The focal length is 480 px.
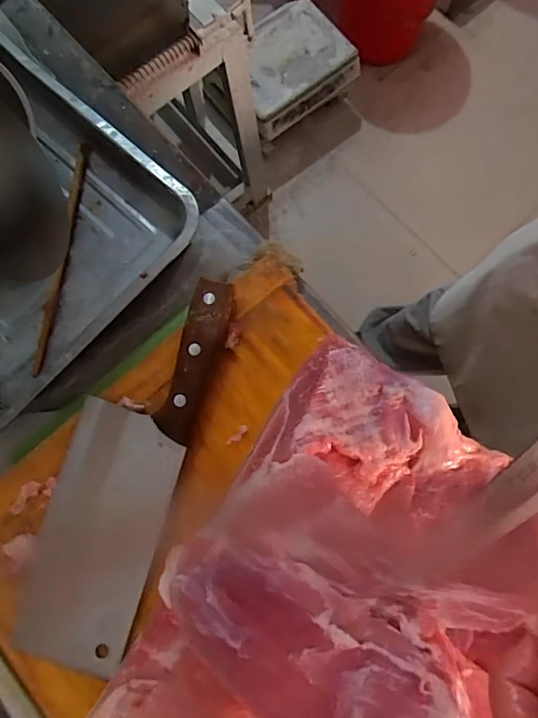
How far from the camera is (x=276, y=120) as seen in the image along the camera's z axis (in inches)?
51.32

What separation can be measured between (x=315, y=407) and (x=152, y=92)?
2.563 feet

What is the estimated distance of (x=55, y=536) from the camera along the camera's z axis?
1.225ft

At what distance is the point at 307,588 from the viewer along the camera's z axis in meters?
0.24

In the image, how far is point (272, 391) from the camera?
392 millimetres

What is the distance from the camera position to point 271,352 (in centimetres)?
39.3

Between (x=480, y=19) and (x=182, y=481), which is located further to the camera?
(x=480, y=19)

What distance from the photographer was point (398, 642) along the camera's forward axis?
24.4cm

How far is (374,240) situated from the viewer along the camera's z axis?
1.43 meters

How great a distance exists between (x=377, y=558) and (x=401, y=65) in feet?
5.65

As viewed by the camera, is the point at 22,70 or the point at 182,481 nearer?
the point at 182,481

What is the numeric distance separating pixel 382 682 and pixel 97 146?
0.49 metres

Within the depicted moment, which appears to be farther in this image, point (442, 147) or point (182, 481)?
point (442, 147)

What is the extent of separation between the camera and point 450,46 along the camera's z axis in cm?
161.7

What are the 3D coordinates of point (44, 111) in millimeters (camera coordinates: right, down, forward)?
(-229, -252, 489)

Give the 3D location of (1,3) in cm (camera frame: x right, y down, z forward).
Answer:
(-29.1, -38.8, 52.3)

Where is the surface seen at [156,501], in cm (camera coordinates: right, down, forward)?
(-8.7, 11.0, 37.3)

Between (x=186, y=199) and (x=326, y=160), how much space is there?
117.9cm

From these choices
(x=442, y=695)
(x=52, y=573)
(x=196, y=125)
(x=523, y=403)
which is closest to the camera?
(x=442, y=695)

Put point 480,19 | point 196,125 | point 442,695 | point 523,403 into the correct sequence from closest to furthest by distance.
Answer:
1. point 442,695
2. point 523,403
3. point 196,125
4. point 480,19

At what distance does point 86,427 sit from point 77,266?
0.554 feet

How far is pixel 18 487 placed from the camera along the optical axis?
1.246 feet

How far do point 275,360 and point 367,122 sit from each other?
1378 mm
